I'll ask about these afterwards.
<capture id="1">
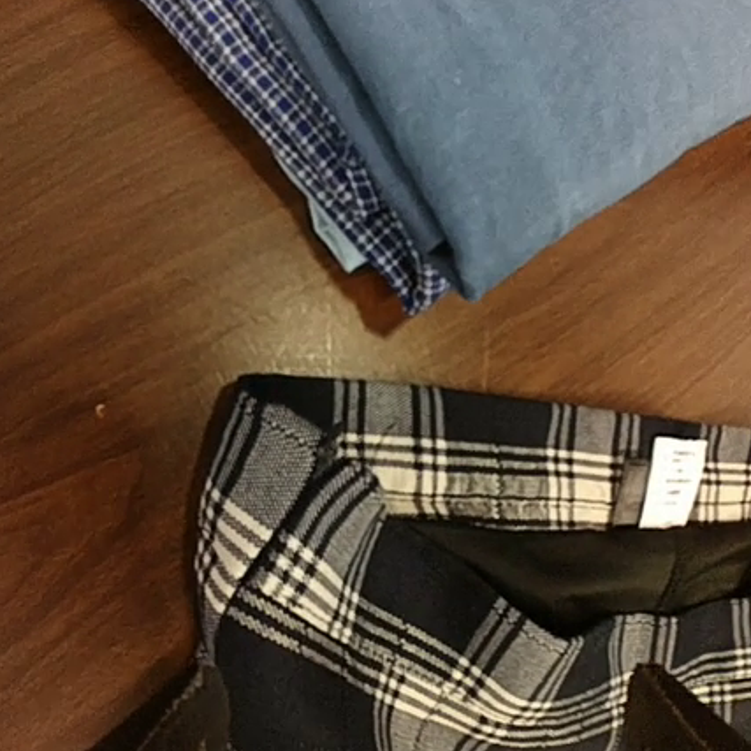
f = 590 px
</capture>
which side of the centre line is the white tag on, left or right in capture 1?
right
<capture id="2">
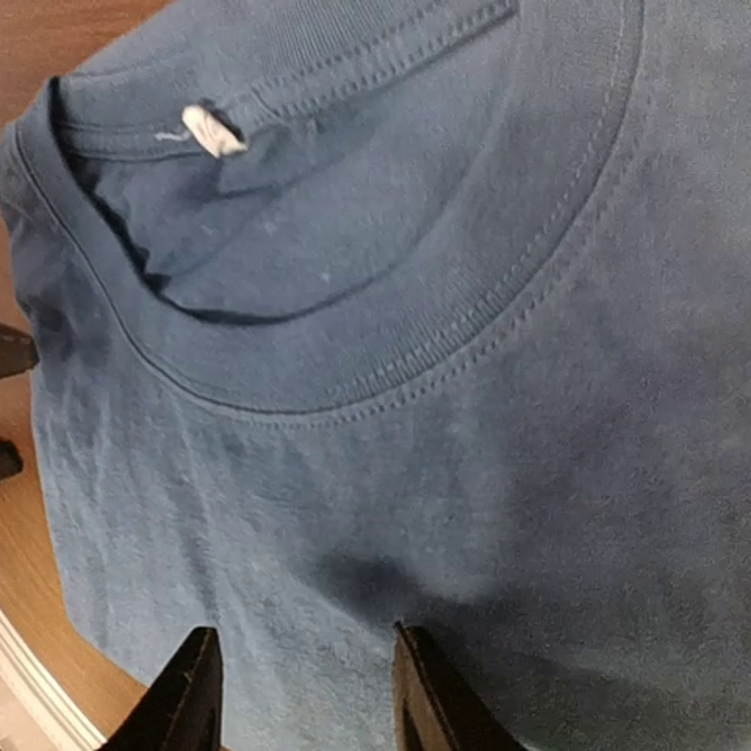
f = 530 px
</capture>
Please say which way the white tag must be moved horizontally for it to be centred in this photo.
right
